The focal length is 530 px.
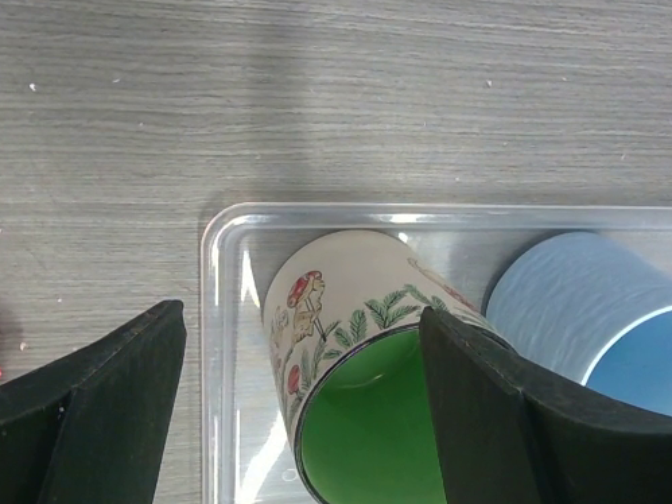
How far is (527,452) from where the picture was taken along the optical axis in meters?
0.079

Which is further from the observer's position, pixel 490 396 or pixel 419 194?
pixel 419 194

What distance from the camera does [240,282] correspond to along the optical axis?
0.290 meters

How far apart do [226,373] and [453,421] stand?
21.5 centimetres

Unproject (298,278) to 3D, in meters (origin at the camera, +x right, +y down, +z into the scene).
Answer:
(-0.019, 0.013, 0.266)

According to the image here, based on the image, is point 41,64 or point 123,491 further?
point 41,64

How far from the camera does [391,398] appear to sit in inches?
11.83

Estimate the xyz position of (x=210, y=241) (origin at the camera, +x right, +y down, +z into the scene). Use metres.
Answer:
(-0.066, -0.005, 0.277)

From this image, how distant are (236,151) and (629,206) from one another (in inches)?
9.51

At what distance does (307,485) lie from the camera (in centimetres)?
20.8

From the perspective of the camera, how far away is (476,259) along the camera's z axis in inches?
12.69

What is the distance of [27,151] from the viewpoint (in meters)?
0.240

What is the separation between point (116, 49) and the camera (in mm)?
233

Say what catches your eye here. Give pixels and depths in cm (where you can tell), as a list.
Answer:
- green-inside cup [368, 426]: 28.1 cm
- clear tray [232, 372]

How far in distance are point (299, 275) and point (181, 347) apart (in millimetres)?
125

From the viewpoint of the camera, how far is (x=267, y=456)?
1.118 feet

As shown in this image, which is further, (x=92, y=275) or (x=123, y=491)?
(x=92, y=275)

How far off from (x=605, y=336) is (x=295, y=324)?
0.147m
